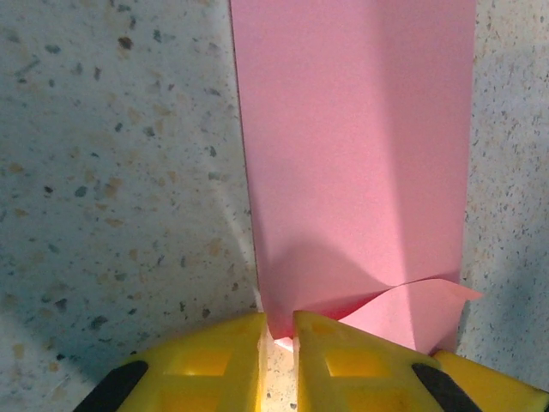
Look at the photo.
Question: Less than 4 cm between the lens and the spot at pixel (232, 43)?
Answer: no

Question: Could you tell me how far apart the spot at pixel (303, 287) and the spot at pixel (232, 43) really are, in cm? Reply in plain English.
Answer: It comes to 6.8 cm.

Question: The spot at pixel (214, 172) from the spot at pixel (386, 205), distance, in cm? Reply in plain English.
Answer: Around 6.3 cm.

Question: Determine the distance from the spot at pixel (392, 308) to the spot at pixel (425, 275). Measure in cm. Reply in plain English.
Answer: I'd say 2.1 cm.

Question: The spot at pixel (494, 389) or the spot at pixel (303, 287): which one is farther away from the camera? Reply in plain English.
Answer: The spot at pixel (494, 389) is deeper.

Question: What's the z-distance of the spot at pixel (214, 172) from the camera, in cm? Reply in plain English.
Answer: It's 7.9 cm away.

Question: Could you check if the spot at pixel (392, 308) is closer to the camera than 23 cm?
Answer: yes

